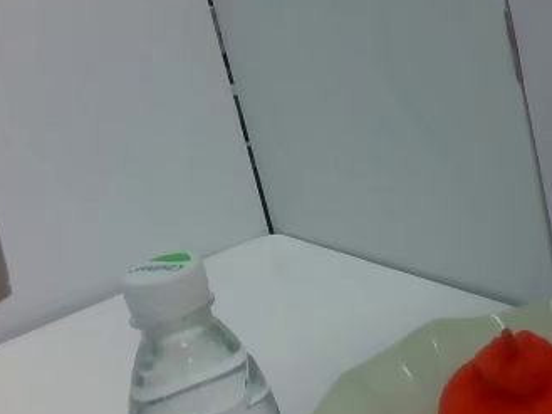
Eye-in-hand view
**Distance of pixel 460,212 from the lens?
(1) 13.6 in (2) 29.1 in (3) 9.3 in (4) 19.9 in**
(2)

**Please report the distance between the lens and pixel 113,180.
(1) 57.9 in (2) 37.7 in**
(2)

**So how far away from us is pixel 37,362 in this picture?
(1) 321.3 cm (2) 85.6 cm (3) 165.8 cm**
(2)

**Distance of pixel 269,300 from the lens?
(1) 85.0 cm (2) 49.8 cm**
(1)

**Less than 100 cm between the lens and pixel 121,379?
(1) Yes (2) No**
(1)

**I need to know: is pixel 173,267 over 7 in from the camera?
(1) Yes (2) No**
(1)

